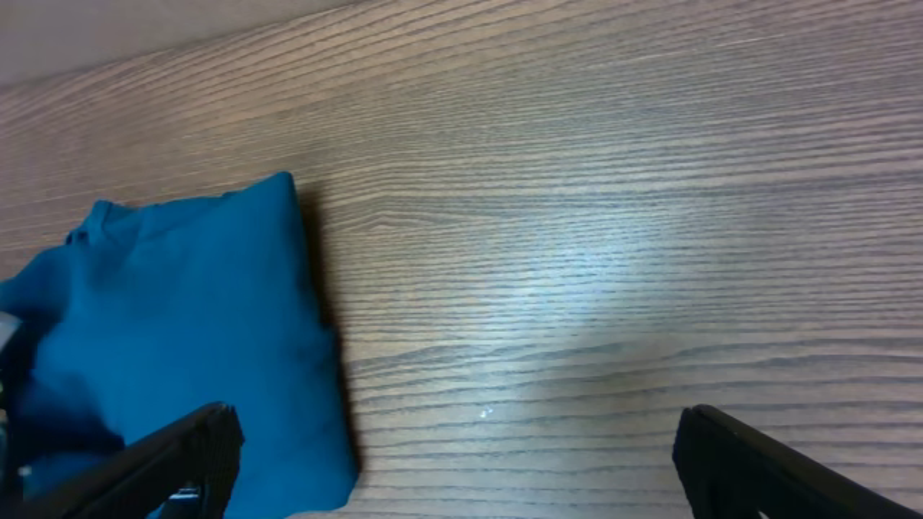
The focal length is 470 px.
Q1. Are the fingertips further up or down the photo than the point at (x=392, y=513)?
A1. In the photo, the fingertips appear further up.

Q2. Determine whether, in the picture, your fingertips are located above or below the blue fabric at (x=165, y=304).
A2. In the picture, the fingertips are below the blue fabric at (x=165, y=304).

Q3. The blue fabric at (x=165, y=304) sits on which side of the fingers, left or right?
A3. Left, no doubt.

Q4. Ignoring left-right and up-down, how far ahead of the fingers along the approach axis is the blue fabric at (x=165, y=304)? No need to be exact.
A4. Looks like 19 cm.

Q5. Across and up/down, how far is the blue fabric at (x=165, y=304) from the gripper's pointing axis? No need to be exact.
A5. It's 19 cm left and 8 cm down.

